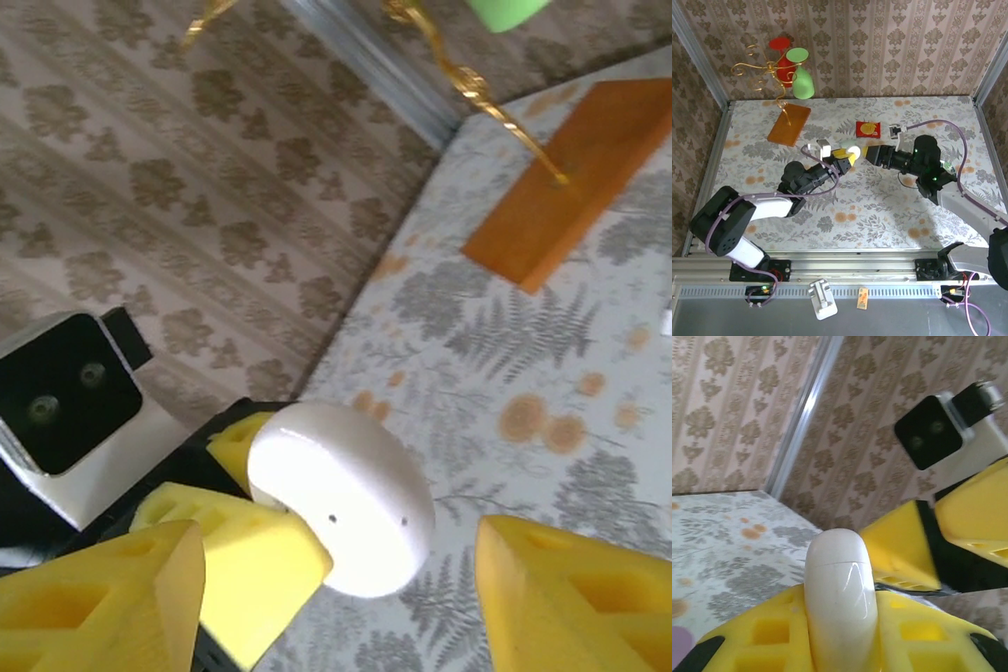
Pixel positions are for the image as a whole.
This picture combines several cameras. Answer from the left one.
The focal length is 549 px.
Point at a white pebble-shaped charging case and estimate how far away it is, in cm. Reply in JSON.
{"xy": [337, 500], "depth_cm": 11.4}
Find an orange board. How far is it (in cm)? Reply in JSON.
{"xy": [581, 175], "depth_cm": 48.0}
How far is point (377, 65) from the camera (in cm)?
77.2
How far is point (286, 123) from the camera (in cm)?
75.5
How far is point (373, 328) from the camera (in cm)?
66.7
